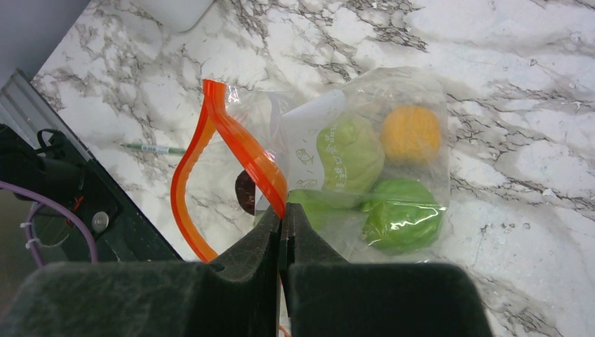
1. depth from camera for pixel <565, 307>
approx. 26.2 cm
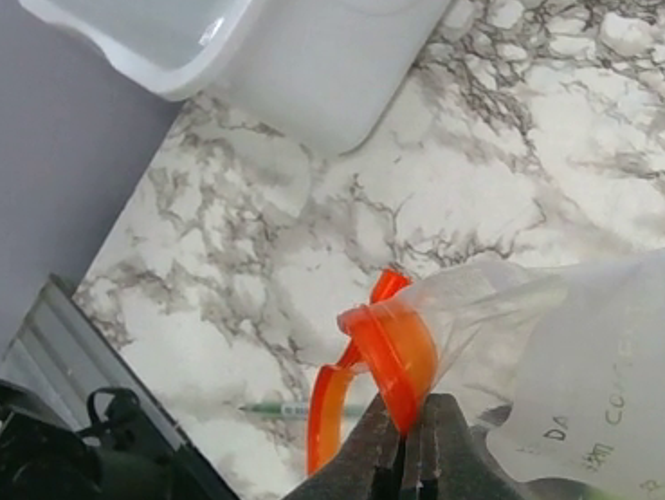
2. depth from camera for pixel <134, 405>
approx. 61.0 cm
